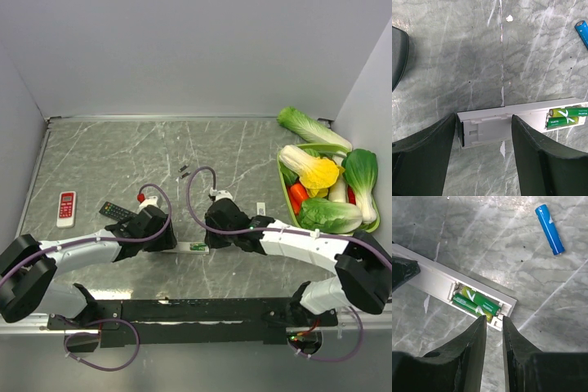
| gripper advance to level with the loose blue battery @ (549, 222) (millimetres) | 67 |
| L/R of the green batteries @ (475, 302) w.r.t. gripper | left |
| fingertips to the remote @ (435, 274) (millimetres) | 81 |
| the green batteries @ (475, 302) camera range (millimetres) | 177 |
